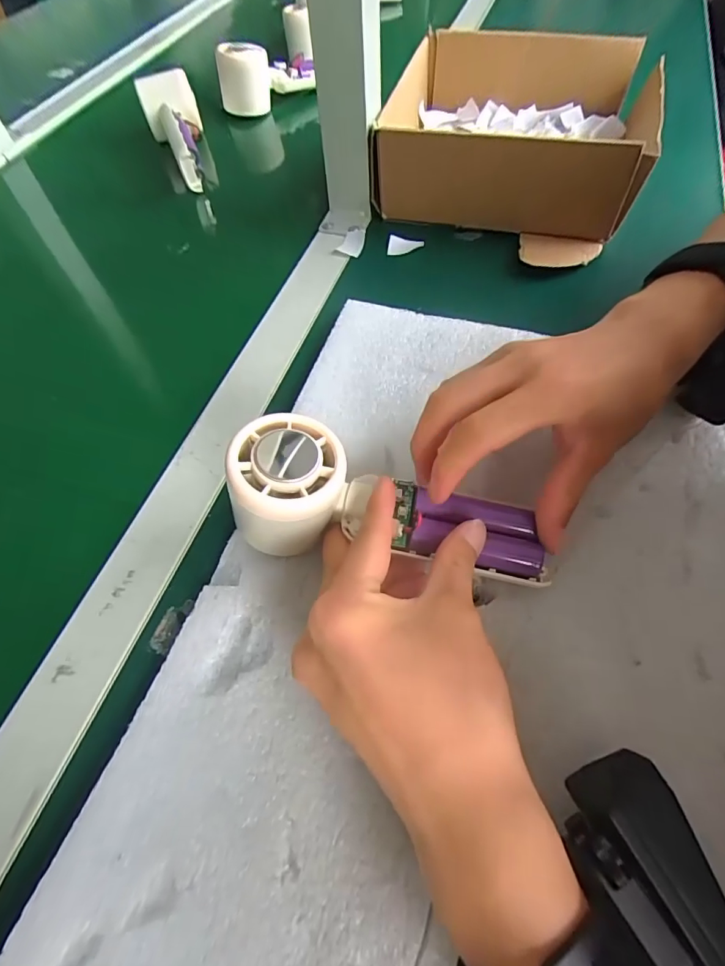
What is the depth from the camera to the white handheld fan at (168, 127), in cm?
47.9
